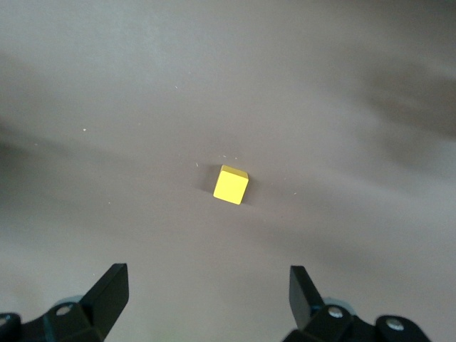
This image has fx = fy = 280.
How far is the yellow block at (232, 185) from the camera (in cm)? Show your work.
Actual span ≈ 5.0 cm
Opposite edges: (217, 180), (245, 189)
Span in pixels = sqrt((245 - 217)^2 + (189 - 180)^2) = 29 px
Depth = focal length * actual span / span in pixels = 280 * 5.0 / 29 = 48.3 cm
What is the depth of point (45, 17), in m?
0.47
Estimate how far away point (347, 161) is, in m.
0.50
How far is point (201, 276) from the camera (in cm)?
57.1
